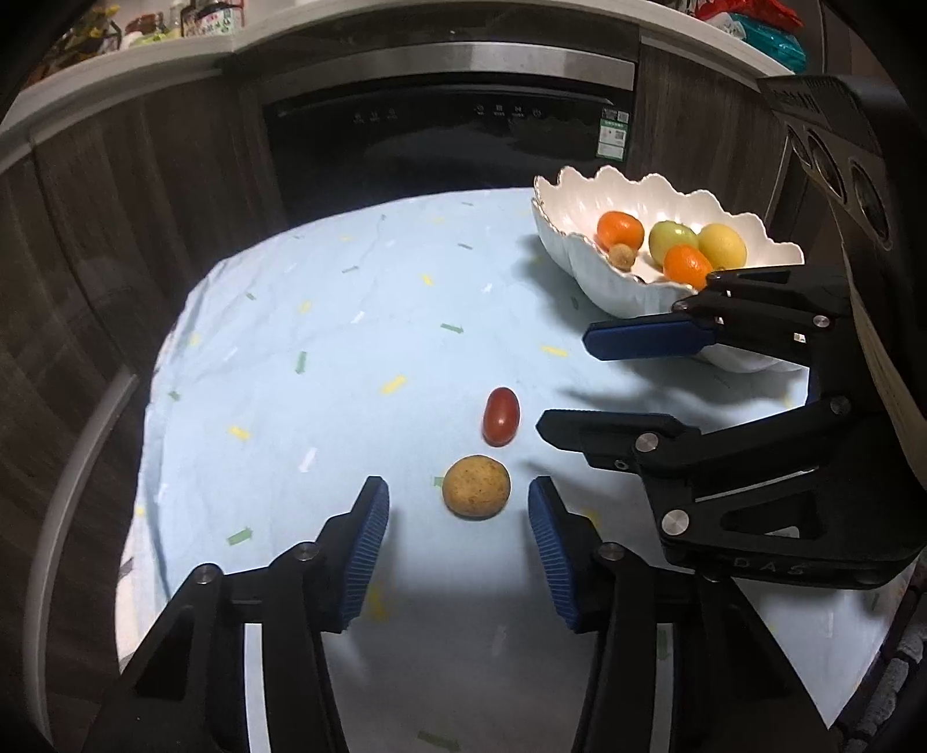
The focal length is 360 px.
> How wide must the gripper open to fit around the red date? Say it as you would aloud.
two centimetres
> how far away is the red date from the camera in this shot
Say it as you would aloud.
seventeen centimetres
> How far away does the scalloped white bowl sit from the point where this was shot? Say it as you would aloud.
twenty-seven centimetres
